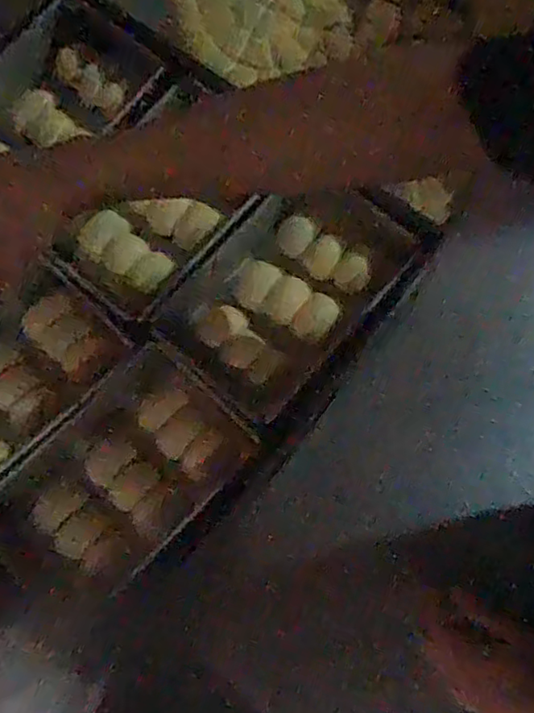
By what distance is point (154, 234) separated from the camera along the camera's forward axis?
577mm

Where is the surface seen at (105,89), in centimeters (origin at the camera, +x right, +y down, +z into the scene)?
(-14.9, -25.0, 61.1)

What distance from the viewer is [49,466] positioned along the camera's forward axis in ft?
1.70

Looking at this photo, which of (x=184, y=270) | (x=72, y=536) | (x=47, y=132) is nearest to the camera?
(x=72, y=536)

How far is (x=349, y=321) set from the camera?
0.52 metres

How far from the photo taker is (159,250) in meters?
0.57

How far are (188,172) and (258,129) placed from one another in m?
0.08

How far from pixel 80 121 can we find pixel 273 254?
0.769ft

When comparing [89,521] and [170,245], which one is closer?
[89,521]

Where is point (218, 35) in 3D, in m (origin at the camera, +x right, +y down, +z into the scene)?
(-0.048, -0.339, 0.679)

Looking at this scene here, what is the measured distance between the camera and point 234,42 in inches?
26.77

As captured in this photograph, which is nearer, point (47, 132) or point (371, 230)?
point (371, 230)

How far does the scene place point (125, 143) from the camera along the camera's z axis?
0.63 m

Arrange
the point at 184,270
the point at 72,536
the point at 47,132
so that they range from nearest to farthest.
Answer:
the point at 72,536 → the point at 184,270 → the point at 47,132

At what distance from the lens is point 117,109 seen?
61.9cm

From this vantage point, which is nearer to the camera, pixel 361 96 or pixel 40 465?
pixel 40 465

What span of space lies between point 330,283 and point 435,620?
1.021 feet

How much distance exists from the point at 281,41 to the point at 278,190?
17.2cm

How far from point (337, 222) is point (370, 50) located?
0.797 feet

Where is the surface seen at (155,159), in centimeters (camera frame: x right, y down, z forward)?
(-10.8, -19.5, 63.4)

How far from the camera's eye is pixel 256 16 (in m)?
0.69

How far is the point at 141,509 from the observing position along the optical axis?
502 mm

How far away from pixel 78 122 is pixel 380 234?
0.32 m
